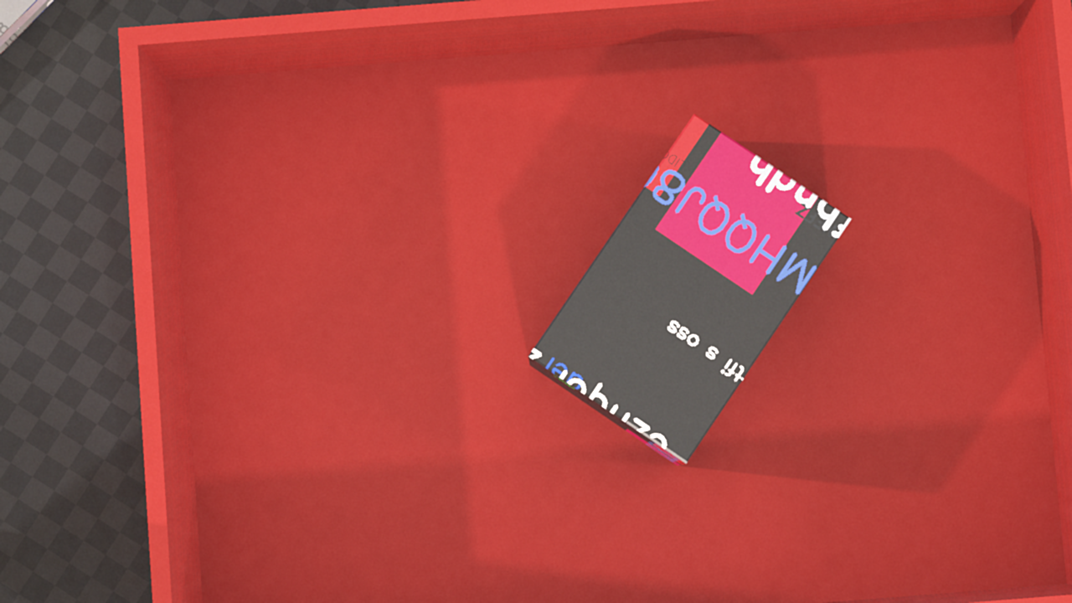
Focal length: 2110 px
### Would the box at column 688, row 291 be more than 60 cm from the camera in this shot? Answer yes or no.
yes

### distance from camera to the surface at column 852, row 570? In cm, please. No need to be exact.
about 89 cm

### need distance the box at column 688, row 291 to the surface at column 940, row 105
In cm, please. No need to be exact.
about 16 cm

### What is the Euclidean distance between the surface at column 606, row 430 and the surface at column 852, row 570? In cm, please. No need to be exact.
about 12 cm

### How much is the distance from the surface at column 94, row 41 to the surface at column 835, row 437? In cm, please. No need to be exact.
about 36 cm

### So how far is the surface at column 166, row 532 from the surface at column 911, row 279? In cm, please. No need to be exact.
about 33 cm

